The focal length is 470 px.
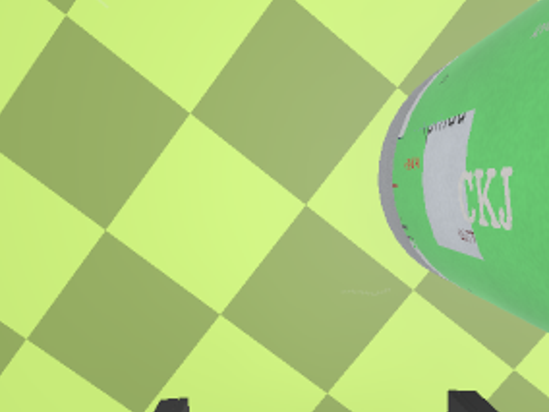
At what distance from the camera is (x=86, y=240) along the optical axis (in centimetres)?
12.6

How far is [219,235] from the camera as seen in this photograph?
0.417ft

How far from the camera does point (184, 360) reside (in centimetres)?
12.8

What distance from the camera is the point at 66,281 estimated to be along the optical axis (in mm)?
127

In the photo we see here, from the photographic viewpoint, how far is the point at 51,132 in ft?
0.411

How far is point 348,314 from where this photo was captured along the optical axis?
12.8cm

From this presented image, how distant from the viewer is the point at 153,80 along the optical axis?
0.125m

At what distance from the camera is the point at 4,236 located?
4.96 inches

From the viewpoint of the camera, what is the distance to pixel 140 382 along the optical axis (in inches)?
5.04
